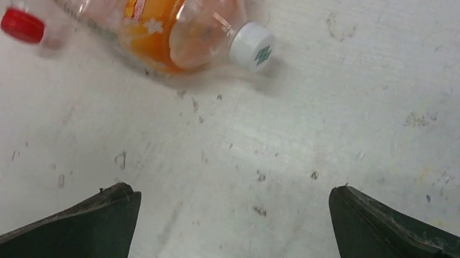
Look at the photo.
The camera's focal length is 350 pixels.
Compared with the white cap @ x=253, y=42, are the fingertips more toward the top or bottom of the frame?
bottom
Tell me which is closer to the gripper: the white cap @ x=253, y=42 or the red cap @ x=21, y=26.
the white cap
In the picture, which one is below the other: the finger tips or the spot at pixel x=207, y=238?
the spot at pixel x=207, y=238
